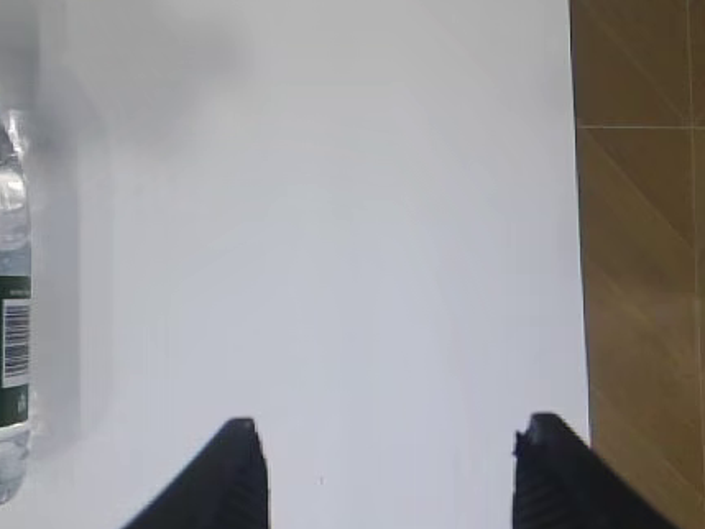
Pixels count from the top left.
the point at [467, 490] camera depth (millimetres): 393
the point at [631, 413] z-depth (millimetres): 1248
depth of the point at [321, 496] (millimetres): 374
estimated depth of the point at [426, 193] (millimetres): 390
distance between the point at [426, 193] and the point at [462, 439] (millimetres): 122
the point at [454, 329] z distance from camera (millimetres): 393
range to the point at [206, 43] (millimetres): 363
